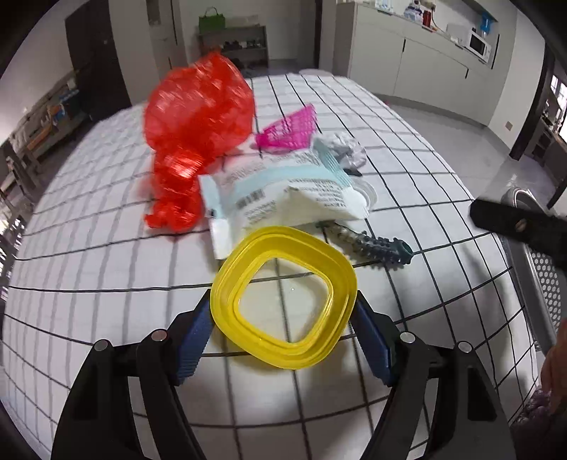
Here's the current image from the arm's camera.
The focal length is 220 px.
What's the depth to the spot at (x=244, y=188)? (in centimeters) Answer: 13.8 centimeters
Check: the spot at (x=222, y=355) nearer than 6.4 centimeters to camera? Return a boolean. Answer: false
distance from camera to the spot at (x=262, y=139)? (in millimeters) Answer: 218 millimeters
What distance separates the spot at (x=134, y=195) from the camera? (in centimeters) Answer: 18.9 centimeters
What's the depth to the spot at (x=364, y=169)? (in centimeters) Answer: 20.5 centimeters
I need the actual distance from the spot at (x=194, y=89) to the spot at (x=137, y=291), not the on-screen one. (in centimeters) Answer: 15.6 centimeters
